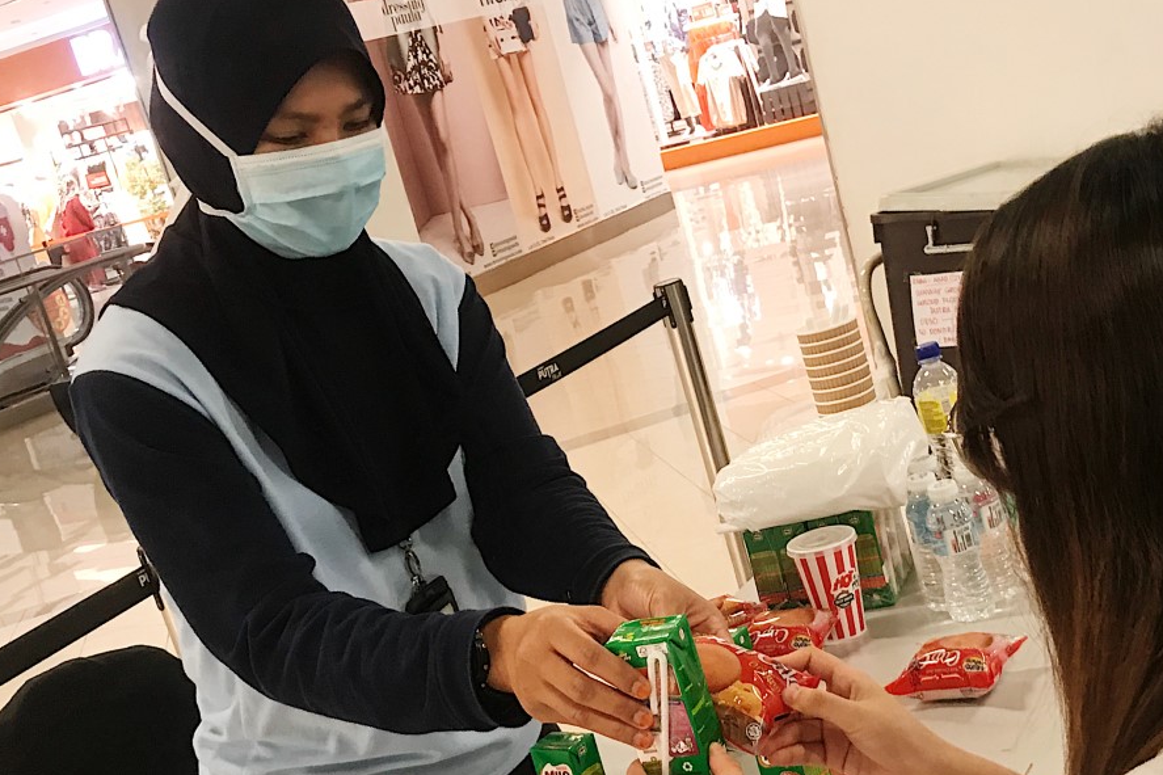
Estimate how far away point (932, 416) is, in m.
2.25
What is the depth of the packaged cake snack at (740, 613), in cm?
185.4
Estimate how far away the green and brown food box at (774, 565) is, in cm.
208.8
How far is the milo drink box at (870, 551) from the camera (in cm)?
209.2
